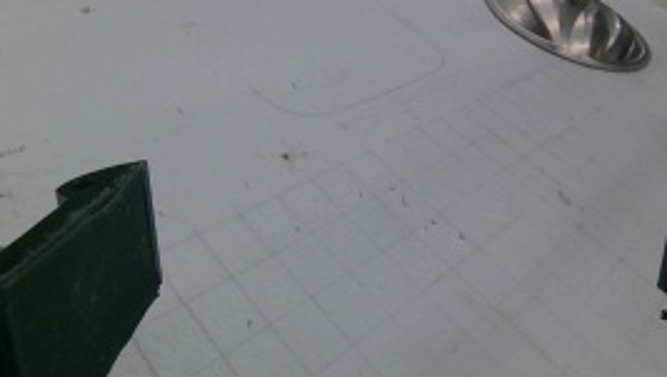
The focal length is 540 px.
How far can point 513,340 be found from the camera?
8.45 inches

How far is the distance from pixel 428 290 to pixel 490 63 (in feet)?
0.69

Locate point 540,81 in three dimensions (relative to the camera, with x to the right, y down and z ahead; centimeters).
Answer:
(14.5, -7.5, 37.0)

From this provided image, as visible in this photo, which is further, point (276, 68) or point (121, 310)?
point (276, 68)

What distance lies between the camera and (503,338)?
21.4 centimetres

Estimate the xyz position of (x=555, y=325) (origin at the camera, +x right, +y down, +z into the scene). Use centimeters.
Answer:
(9.2, 5.7, 22.4)

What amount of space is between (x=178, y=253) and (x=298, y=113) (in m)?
0.11

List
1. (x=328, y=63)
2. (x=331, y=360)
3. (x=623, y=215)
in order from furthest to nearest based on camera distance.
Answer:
1. (x=328, y=63)
2. (x=623, y=215)
3. (x=331, y=360)

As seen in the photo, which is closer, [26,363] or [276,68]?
[26,363]

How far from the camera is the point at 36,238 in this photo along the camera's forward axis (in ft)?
0.22

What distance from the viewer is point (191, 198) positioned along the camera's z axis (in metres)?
0.23

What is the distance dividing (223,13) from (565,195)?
0.23 meters

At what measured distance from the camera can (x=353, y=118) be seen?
0.29 meters

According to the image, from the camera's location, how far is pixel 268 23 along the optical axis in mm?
343

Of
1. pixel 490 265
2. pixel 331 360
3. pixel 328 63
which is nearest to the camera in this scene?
pixel 331 360

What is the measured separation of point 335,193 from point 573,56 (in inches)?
10.21

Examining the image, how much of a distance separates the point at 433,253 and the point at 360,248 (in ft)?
0.11

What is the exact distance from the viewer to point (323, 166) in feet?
0.86

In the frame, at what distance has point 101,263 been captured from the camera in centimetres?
7.5

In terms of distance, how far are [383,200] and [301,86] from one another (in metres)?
0.09

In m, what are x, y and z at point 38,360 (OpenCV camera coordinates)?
(-0.033, 0.020, 0.064)

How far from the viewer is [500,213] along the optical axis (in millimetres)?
265

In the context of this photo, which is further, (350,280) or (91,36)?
(91,36)
